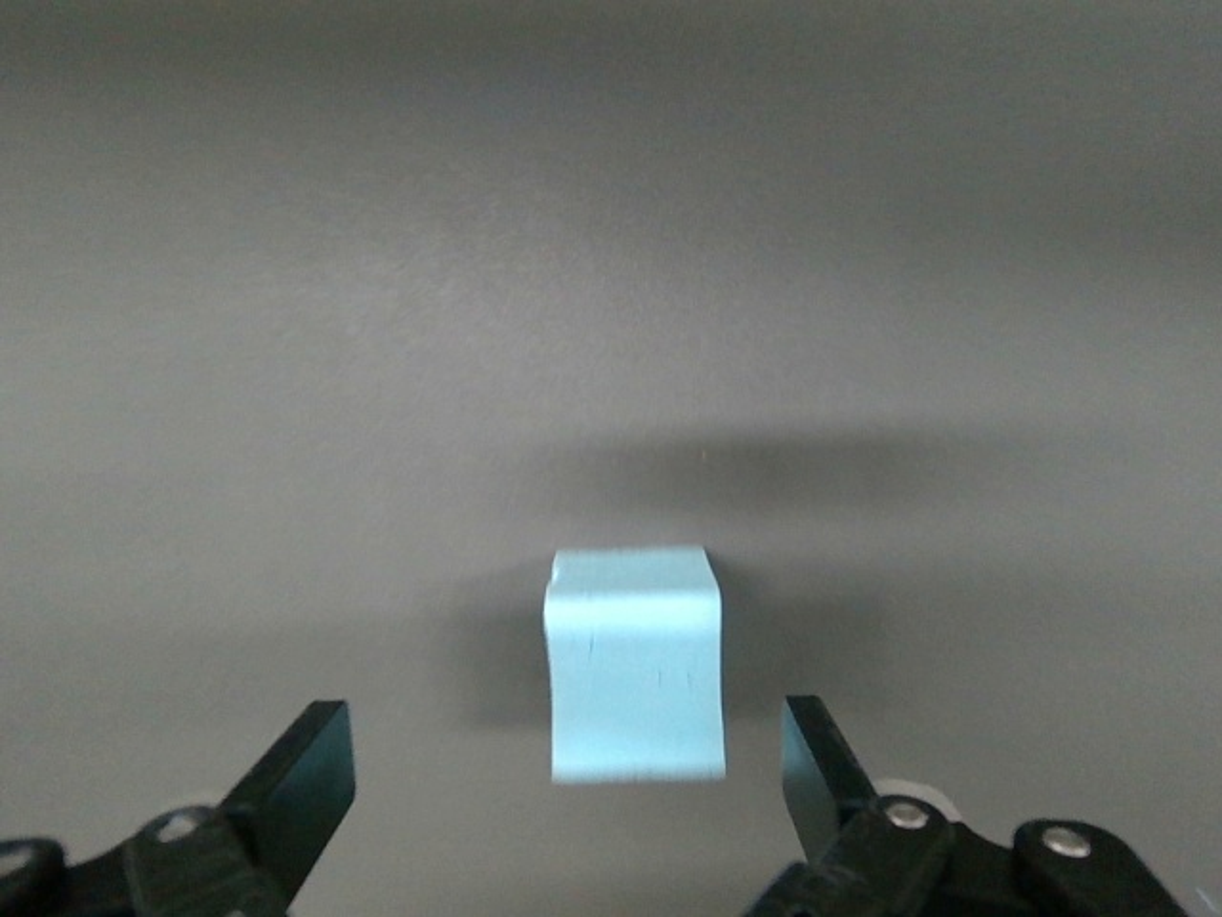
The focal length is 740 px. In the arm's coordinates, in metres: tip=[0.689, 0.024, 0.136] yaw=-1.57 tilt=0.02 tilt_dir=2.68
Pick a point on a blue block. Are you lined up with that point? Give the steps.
Blue block: at (631, 616)
Spot straight below the gripper: (586, 643)
Offset right in the picture ≈ 0.014 m
Offset up in the picture ≈ 0.009 m
Picture right, in the arm's axes = (cos(yaw), sin(yaw)) = (cos(-1.57), sin(-1.57)) = (0.001, -1.000)
Picture up, in the arm's axes = (-sin(yaw), cos(yaw)) = (1.000, 0.001)
Move = offset right × picture right + offset up × picture up = 0.014 × (0.001, -1.000) + 0.009 × (1.000, 0.001) = (0.009, -0.014) m
New position = tip + move = (0.689, 0.024) + (0.009, -0.014) = (0.698, 0.010) m
Distance to move = √(0.009² + (-0.014)²) = 0.017 m
Lined up (within 0.02 m)? 0.017 < 0.02, so yes
